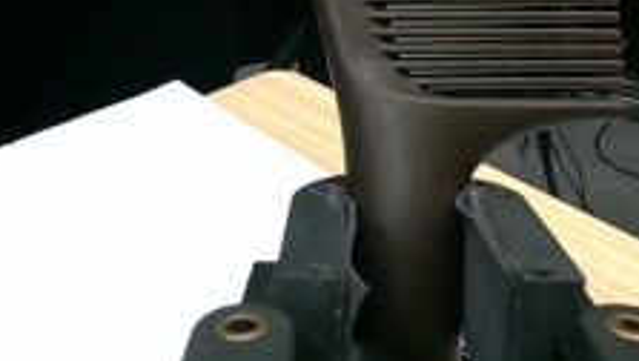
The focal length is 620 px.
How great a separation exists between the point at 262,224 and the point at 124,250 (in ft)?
0.228

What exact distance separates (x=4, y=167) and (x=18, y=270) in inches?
3.75

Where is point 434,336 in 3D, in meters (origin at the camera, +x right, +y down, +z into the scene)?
(0.017, 0.023, 0.089)

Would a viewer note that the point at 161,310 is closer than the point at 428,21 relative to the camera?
No

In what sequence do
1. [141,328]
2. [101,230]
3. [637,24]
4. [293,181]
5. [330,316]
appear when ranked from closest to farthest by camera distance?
[330,316] < [141,328] < [101,230] < [293,181] < [637,24]

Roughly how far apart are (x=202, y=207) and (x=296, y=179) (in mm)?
56

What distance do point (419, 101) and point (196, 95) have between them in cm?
37.2

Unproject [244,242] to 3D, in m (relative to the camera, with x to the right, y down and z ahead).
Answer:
(-0.037, 0.031, 0.317)

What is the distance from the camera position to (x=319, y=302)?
0.072 meters

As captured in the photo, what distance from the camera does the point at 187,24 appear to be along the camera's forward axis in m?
1.146

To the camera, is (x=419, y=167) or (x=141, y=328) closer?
(x=419, y=167)

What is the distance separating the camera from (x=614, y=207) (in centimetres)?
133.9

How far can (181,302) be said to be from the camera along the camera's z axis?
0.935ft

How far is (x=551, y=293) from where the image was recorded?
6.9cm

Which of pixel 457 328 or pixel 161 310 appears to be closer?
pixel 457 328

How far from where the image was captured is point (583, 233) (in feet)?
1.118

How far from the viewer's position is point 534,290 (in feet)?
0.226

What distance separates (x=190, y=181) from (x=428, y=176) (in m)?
0.288

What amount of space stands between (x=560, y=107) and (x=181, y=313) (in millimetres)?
229

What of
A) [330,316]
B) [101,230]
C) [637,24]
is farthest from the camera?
[637,24]

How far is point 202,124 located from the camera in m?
0.410

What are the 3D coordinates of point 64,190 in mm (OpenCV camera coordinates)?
(-142, 6, 354)

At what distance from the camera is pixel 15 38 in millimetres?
920
